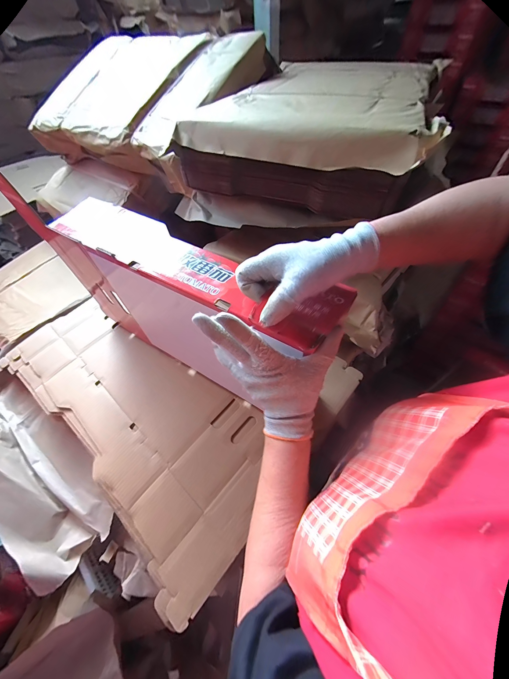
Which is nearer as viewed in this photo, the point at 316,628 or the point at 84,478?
the point at 316,628

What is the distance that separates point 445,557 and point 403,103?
792 mm

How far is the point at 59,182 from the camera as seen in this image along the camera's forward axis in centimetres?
102.2

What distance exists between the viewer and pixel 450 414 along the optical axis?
0.661ft

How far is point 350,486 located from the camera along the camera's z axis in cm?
22.6

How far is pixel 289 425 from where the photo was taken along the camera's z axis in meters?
0.272

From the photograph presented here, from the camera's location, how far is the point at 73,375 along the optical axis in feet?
2.015

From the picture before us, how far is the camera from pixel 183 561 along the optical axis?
15.68 inches

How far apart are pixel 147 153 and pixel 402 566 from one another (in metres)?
0.947

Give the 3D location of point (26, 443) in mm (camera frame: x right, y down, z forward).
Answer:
(-552, 253, 617)

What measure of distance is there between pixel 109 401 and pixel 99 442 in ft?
0.289

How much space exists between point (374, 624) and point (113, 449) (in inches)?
20.06

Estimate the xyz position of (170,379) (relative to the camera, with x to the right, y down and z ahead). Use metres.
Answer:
(-0.195, 0.092, 0.585)

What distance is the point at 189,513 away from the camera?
0.433 metres

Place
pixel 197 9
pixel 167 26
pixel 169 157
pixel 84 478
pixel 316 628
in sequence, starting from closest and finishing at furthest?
pixel 316 628
pixel 84 478
pixel 169 157
pixel 197 9
pixel 167 26

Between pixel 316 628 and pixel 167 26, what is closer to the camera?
pixel 316 628

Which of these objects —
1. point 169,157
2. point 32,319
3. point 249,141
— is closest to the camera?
point 249,141

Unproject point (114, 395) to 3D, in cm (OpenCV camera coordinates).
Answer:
(-31.8, 12.6, 57.6)

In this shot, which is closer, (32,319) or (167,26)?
(32,319)

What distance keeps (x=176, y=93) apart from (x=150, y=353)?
759 mm

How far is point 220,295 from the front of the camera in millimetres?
313

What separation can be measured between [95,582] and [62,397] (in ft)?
2.400

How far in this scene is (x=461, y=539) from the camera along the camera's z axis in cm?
14.4
